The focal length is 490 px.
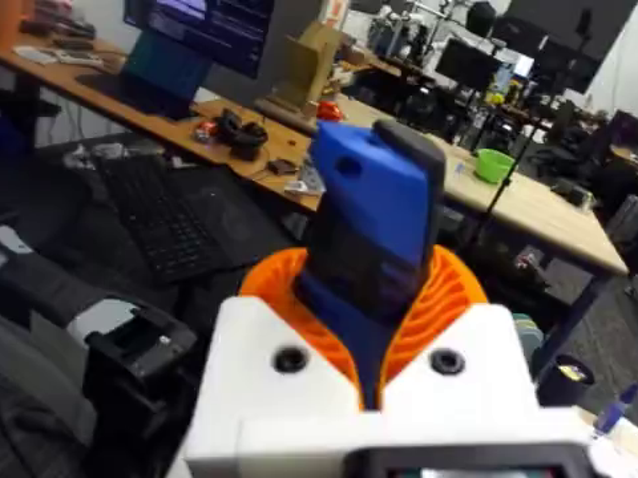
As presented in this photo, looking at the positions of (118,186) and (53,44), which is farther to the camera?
(53,44)

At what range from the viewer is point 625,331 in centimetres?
329.3

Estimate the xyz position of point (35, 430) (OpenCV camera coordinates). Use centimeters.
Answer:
(-82.7, 56.3, 149.2)

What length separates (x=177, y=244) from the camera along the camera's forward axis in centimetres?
88.5

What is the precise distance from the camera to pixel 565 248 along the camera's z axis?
6.839ft

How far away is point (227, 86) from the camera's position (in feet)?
7.473

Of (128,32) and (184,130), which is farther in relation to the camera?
(128,32)

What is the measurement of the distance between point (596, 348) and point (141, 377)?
321.0cm

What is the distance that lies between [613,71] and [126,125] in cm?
679.9

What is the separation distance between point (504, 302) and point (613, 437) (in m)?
1.483

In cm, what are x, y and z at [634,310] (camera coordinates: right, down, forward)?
(250.0, 56.6, 368.7)

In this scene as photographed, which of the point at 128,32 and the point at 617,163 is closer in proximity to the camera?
the point at 128,32

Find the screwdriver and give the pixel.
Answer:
(375, 199)

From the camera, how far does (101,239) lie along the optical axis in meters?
2.384

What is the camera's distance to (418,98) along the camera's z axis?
284.4cm

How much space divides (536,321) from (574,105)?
17.608 feet

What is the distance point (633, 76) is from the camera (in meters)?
6.189

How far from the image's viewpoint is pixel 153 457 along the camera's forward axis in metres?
0.410
